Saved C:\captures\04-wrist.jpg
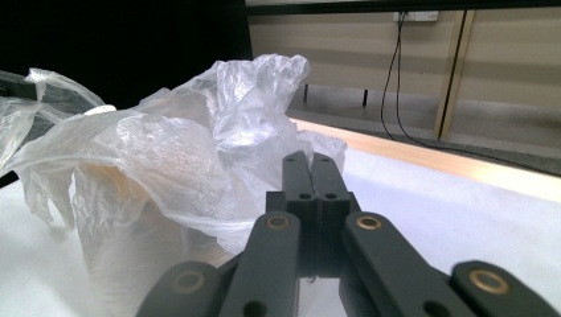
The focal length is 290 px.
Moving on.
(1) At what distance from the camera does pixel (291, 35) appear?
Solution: 1.545 m
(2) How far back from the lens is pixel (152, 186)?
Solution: 0.136 m
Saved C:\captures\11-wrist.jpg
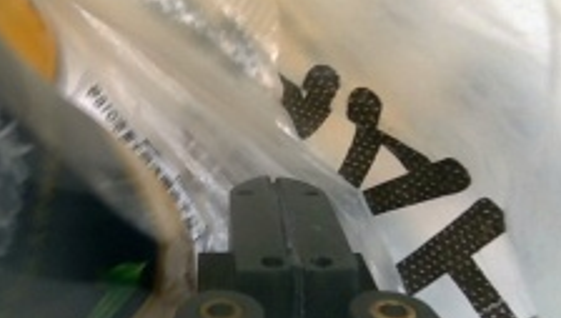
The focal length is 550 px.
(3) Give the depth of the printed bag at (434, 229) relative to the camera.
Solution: 0.124 m
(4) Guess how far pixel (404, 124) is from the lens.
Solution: 0.124 m
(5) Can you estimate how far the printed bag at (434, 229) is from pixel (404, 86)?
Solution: 0.032 m
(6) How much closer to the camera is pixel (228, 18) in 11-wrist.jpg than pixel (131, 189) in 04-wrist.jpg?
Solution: 0.033 m
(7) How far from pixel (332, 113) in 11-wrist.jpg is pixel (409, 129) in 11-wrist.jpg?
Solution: 0.017 m
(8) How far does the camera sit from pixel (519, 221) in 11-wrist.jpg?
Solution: 0.122 m
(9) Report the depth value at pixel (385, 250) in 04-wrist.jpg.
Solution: 0.060 m
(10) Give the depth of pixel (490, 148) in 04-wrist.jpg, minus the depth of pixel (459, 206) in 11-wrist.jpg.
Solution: 1.293 m
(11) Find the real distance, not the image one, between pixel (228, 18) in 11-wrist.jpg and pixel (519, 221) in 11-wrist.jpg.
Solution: 0.077 m
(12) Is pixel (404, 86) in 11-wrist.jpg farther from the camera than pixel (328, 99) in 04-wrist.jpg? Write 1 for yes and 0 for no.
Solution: 0
